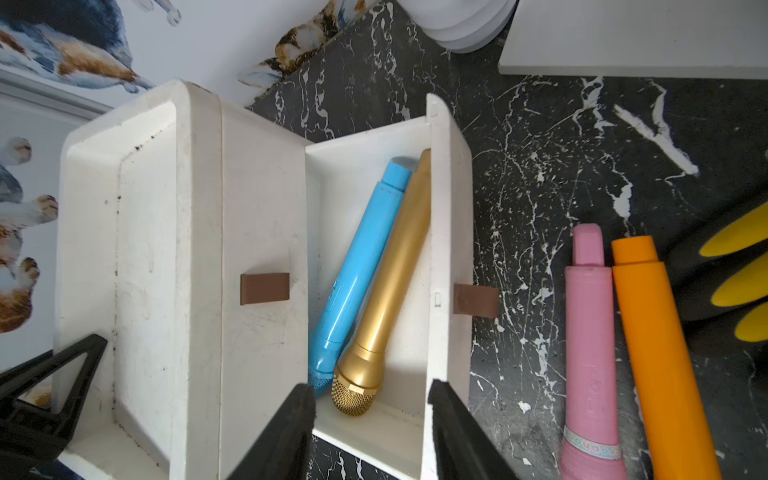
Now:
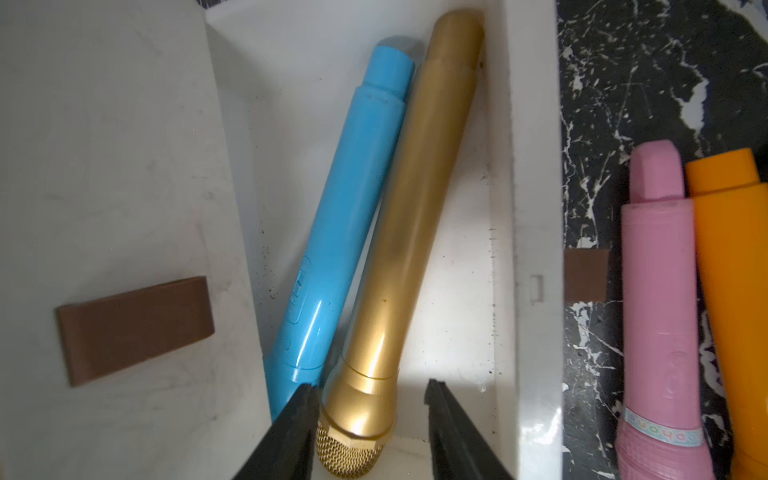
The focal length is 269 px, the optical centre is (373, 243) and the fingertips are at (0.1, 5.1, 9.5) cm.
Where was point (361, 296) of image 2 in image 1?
[368, 302]
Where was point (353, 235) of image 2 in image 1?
[368, 266]
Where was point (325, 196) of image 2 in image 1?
[353, 239]
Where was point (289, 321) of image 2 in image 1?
[325, 310]
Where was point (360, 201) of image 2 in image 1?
[373, 246]
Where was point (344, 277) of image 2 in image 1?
[360, 290]
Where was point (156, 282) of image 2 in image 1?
[271, 272]
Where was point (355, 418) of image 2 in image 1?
[356, 373]
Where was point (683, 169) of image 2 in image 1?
[607, 245]
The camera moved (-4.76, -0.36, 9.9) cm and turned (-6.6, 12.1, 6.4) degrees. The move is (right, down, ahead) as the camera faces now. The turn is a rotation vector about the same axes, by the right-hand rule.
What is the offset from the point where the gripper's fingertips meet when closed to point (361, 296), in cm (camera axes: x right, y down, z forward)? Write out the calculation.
Match in image 1: (368, 302)
Lens distortion: small
Without the rotation = (368, 302) rotated by (6.6, -12.1, -6.4) degrees = (316, 275)
Disparity in x = 316 - 361 = -45 px
Pixels from centre = 316 - 373 = -57 px
Depth = (focal length * move right - pixels from centre * move ahead) / disparity = (269 * (-4.76) - (-57) * 9.9) / (-45) = (-1280.44 - (-564.3)) / (-45) = -716.14 / (-45) = 15.9 cm
Right of the camera ~ -0.7 cm
Down from the camera ~ 2.9 cm
From the fingertips = (right, down, depth) - fingertips = (-0.7, 2.9, 15.9) - (0.1, 5.1, 9.5) = (-0.8, -2.2, 6.4) cm
Between the fingers? no
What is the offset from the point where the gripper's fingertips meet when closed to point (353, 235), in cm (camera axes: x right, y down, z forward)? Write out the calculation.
Match in image 1: (368, 266)
Lens distortion: small
Without the rotation = (368, 266) rotated by (6.6, -12.1, -6.4) degrees = (311, 239)
Disparity in x = 311 - 353 = -42 px
Pixels from centre = 311 - 373 = -62 px
Depth = (focal length * move right - pixels from centre * move ahead) / disparity = (269 * (-4.76) - (-62) * 9.9) / (-42) = (-1280.44 - (-613.8)) / (-42) = -666.64 / (-42) = 15.9 cm
Right of the camera = (x - centre x) * depth / focal length = (353 - 373) * 15.9 / 269 = -1.2 cm
Down from the camera = (y - centre y) * depth / focal length = (235 - 243) * 15.9 / 269 = -0.5 cm
From the fingertips = (right, down, depth) - fingertips = (-1.2, -0.5, 15.9) - (0.1, 5.1, 9.5) = (-1.3, -5.6, 6.4) cm
Between the fingers? no
